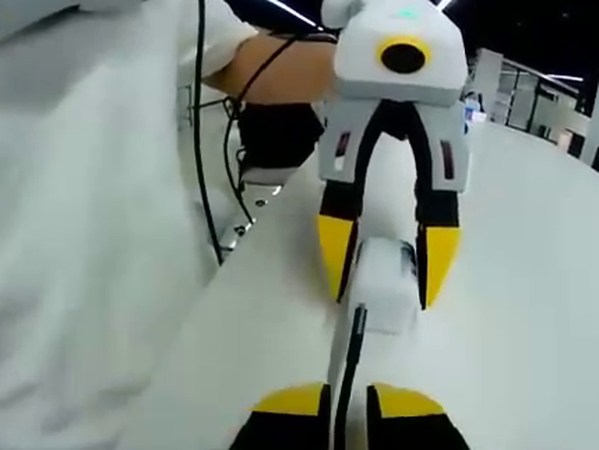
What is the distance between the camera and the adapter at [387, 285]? roughly 14.9 cm
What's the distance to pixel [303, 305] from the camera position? roughly 17.7 cm
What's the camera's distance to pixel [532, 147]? roughly 87.4 cm
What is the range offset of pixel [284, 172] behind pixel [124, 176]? roughly 119.6 cm
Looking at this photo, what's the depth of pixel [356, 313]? roughly 14.5 cm
